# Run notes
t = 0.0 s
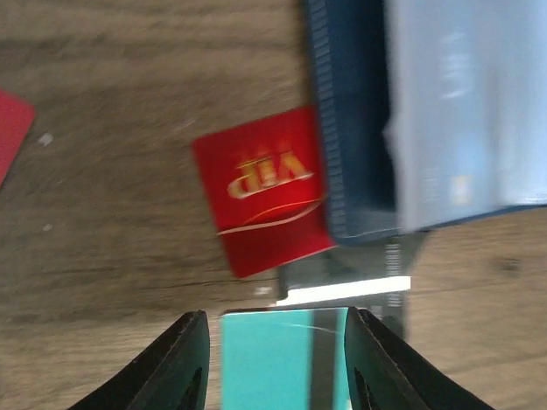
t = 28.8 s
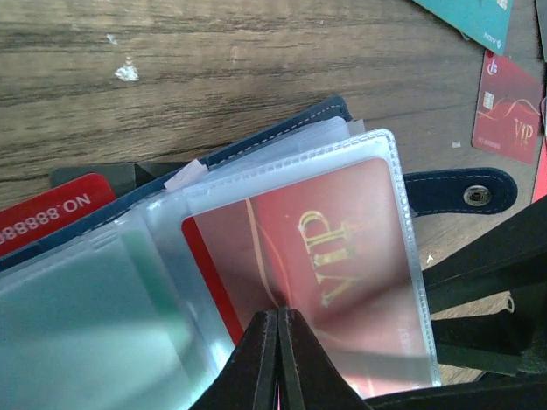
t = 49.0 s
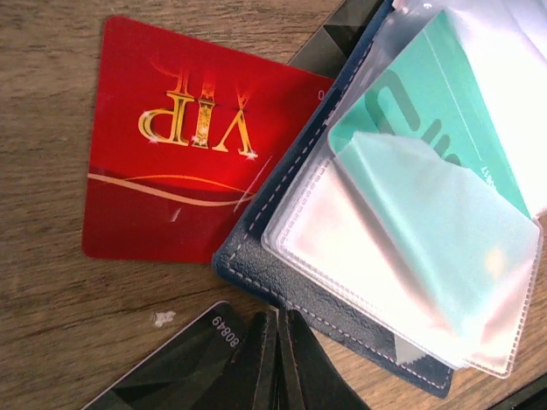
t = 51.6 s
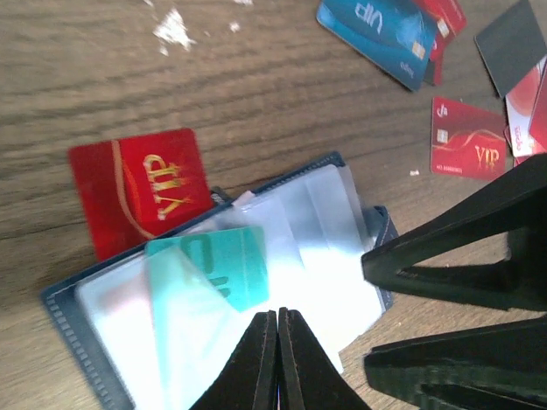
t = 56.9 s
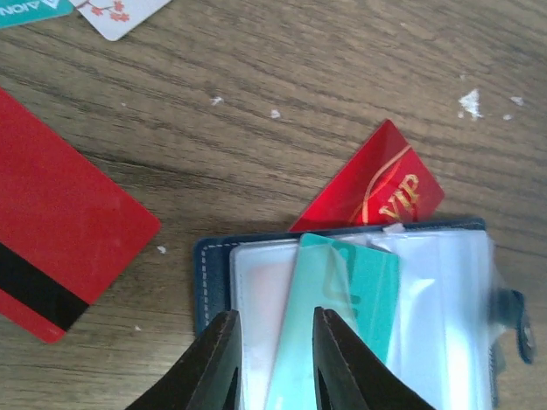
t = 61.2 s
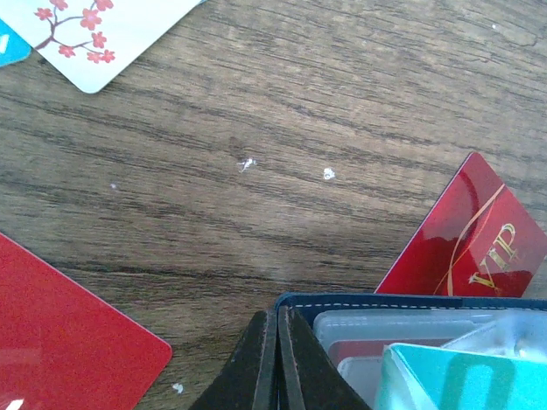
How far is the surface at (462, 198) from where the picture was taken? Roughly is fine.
about 121 millimetres
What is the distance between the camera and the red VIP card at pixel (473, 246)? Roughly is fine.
about 123 millimetres
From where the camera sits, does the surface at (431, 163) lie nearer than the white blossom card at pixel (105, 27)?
no
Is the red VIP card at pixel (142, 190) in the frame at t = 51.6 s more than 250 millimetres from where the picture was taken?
no
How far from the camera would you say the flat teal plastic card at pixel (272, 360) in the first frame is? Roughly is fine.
about 137 millimetres
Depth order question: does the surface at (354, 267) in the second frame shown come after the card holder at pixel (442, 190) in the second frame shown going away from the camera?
no
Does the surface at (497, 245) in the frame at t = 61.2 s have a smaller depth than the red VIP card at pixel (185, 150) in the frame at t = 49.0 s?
no
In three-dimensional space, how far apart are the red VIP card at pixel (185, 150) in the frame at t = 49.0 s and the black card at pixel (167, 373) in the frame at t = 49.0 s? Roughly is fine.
about 59 millimetres
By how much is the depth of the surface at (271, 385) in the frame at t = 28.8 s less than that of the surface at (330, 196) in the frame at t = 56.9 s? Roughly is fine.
94 millimetres
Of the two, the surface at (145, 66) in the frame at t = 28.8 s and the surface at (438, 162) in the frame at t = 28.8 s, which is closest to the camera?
the surface at (145, 66) in the frame at t = 28.8 s
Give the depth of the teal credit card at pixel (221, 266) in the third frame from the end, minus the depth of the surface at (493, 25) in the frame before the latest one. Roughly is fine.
-51 millimetres
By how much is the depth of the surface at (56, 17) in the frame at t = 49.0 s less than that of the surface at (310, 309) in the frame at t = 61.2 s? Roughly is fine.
30 millimetres
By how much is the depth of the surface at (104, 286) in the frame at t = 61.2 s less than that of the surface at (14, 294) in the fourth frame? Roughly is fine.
47 millimetres
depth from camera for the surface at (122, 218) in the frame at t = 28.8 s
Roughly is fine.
about 78 millimetres
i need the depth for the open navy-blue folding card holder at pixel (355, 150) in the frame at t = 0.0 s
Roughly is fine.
about 122 millimetres
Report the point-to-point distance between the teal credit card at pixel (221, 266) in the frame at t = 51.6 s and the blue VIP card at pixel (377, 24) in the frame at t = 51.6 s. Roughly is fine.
about 175 millimetres
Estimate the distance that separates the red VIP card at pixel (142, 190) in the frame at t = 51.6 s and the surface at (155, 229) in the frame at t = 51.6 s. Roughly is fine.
about 18 millimetres
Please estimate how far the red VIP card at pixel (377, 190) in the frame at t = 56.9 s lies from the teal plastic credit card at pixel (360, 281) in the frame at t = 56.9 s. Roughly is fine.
about 47 millimetres
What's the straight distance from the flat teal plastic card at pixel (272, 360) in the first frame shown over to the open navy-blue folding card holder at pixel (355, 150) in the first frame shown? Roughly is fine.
about 88 millimetres
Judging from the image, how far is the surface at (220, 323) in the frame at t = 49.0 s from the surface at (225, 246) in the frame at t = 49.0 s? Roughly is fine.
about 23 millimetres
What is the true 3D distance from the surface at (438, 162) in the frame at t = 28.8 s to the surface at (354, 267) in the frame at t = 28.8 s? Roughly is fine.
about 103 millimetres
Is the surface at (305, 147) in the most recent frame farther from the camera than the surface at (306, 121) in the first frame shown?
no
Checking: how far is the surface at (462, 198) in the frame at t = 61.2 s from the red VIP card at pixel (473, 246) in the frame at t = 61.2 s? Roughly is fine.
about 18 millimetres
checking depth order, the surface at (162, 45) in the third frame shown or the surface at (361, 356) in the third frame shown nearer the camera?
the surface at (162, 45) in the third frame shown
